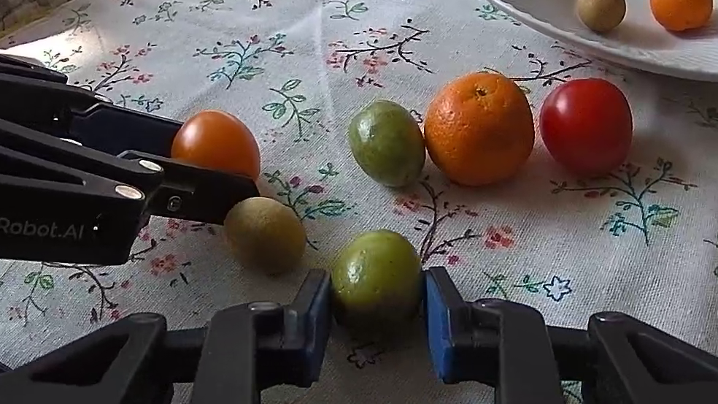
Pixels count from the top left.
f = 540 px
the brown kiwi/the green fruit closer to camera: The green fruit
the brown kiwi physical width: 1 inch
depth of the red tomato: 7 inches
